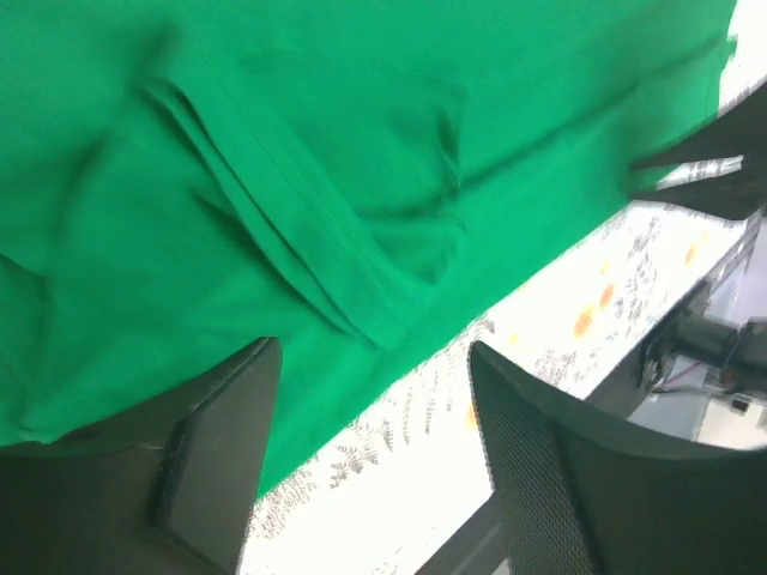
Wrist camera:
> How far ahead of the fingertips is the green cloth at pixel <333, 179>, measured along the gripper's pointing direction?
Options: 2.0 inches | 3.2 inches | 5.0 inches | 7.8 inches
3.2 inches
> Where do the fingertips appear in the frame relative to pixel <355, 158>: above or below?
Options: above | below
below
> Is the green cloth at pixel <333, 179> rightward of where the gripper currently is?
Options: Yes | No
No
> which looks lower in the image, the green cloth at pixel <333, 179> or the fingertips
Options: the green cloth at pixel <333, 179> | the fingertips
the fingertips
